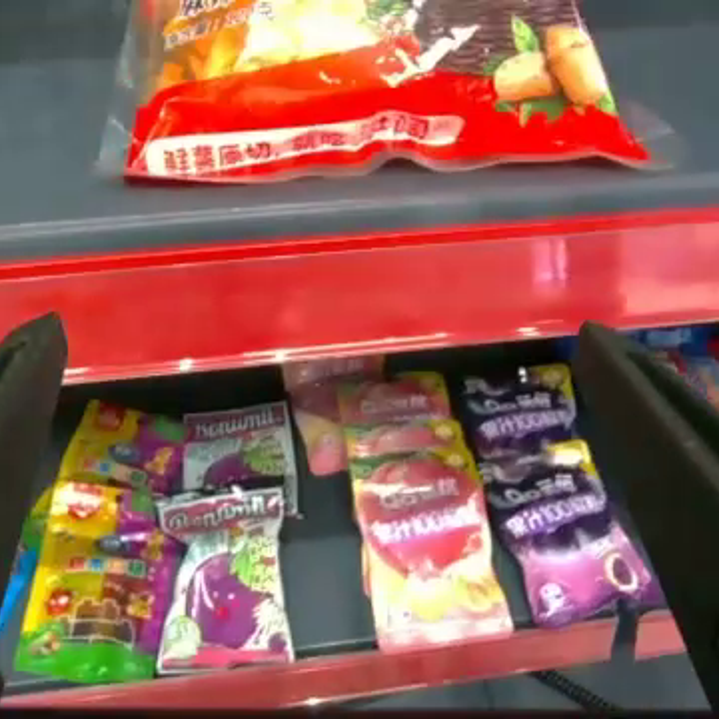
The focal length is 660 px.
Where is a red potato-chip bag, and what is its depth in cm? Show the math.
Position in the image: (376, 90)
Opposite edges: (144, 91), (610, 91)
Span in pixels = 610 − 144 = 466 px
Physical span ≈ 15.6 cm
Depth = focal length × physical span / span in pixels = 660 × 15.6 / 466 = 22.1 cm
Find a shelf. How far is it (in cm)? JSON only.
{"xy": [234, 300], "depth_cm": 20.6}
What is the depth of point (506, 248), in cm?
21.0
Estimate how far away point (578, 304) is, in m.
0.22
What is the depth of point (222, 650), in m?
0.51
